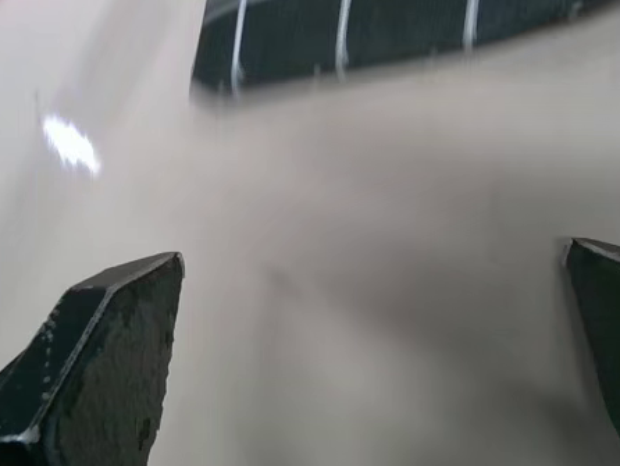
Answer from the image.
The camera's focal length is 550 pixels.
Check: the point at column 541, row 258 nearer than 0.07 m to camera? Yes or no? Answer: No.
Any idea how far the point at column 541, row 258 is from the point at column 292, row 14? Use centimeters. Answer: 9.6
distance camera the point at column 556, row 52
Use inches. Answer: 4.1
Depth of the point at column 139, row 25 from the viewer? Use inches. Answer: 8.6
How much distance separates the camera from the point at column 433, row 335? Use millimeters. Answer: 105
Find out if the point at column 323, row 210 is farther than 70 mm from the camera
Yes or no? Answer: Yes.
